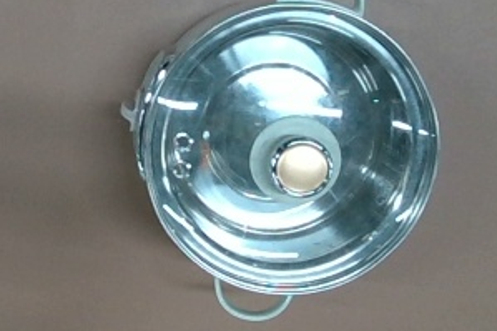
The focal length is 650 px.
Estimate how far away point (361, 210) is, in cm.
57.1
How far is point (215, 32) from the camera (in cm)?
51.2
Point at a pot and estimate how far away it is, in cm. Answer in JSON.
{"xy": [283, 123], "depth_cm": 49.0}
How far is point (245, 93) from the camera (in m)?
0.610
